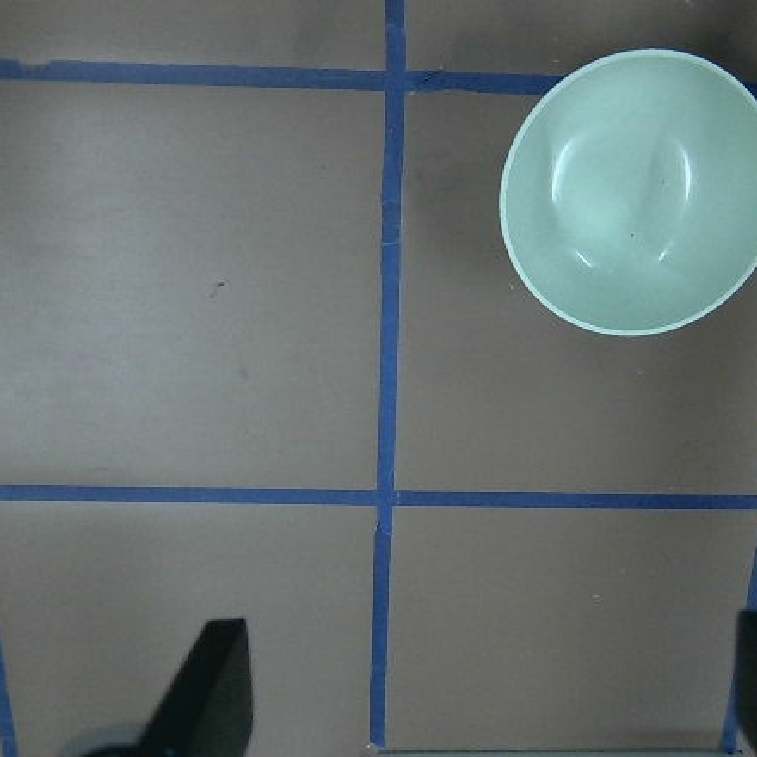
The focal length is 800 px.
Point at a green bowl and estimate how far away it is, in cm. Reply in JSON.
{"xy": [640, 179], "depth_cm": 43.0}
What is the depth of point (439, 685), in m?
0.530
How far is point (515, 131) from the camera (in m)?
0.426
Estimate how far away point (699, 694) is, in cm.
53.8
